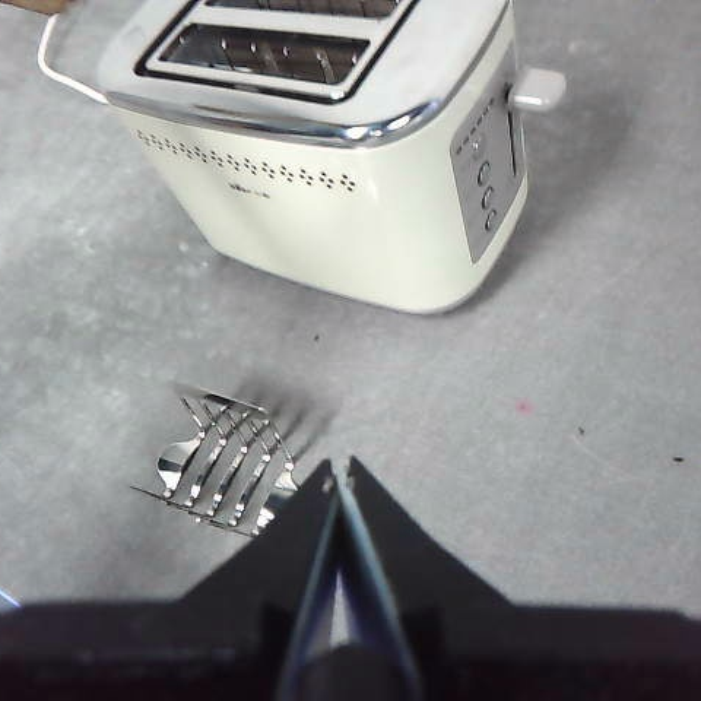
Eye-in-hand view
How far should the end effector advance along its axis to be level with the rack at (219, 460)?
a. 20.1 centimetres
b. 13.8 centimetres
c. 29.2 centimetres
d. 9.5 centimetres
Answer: c
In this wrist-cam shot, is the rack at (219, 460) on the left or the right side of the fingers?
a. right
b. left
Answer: b
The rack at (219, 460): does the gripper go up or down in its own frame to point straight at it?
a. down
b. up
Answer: a
